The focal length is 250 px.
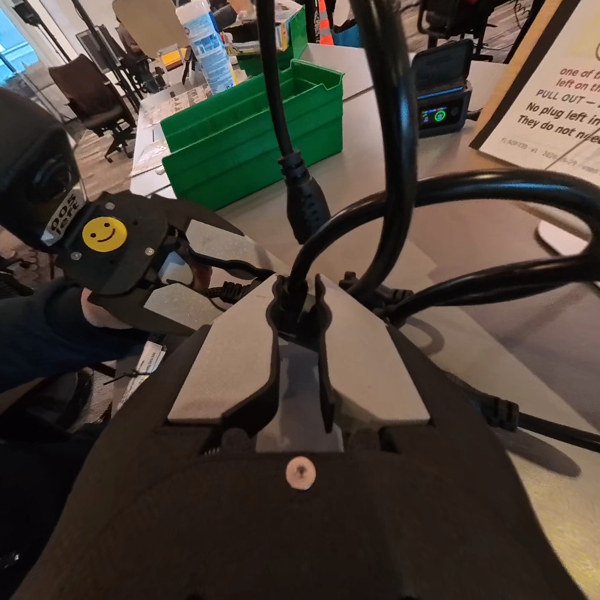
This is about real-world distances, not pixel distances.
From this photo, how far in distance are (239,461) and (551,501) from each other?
0.193 metres

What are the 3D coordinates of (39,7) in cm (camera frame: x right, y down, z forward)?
(-384.6, -432.6, 371.7)

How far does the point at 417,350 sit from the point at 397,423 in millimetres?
29

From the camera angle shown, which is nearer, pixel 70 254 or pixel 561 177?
pixel 561 177

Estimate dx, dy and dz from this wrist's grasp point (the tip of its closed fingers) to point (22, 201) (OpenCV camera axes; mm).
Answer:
(-117, -28, -46)

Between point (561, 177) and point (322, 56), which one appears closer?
point (561, 177)

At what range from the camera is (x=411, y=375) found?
75mm

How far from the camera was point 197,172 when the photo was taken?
1.210ft

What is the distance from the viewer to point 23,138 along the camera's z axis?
0.096 meters

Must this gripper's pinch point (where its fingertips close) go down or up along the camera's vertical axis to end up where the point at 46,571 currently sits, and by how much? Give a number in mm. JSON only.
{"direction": "down", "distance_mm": 58}

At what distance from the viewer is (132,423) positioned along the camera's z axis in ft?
0.204

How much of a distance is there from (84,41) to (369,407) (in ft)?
14.034

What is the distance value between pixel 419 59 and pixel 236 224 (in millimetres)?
353

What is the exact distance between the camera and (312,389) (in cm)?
21.1

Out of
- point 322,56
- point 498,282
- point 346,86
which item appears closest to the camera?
point 498,282

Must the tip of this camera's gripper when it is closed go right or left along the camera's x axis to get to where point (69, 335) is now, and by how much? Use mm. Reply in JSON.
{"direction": "left", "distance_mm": 212}

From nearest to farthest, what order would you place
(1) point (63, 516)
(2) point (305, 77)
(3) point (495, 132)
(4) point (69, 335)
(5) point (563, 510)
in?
(1) point (63, 516)
(5) point (563, 510)
(3) point (495, 132)
(4) point (69, 335)
(2) point (305, 77)

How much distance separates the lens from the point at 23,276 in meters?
2.061

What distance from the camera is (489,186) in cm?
6.9

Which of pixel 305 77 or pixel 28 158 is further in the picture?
pixel 305 77

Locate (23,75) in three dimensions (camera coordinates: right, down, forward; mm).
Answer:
(-4353, -3537, 3960)

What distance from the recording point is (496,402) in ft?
0.497

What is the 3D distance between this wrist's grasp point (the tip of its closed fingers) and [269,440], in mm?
133

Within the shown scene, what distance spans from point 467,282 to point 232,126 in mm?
372

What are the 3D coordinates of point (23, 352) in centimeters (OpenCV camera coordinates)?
(-26.6, 5.1, 24.3)

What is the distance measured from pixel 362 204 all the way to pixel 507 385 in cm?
17.8

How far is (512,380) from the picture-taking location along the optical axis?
0.178 m
